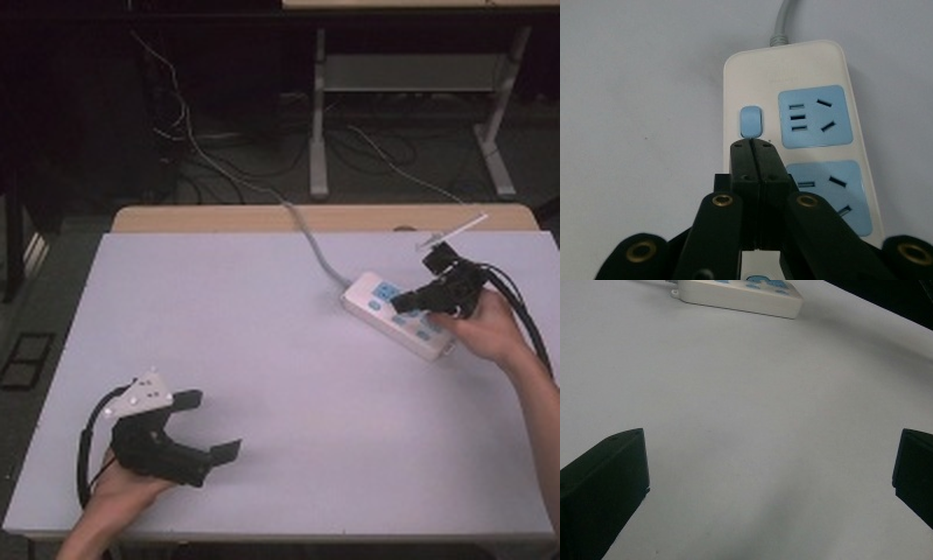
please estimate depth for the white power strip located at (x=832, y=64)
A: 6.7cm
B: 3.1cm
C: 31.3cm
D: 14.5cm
D
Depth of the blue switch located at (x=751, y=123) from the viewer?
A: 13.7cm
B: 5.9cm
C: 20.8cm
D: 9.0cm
A
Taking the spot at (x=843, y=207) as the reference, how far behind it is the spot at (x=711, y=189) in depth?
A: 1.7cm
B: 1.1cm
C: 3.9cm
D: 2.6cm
C
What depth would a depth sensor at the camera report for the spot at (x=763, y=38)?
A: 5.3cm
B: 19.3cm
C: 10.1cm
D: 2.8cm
B
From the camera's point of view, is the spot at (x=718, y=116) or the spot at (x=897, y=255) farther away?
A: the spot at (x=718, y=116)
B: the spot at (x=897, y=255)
A
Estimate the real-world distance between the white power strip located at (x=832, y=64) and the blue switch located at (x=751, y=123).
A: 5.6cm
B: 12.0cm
A
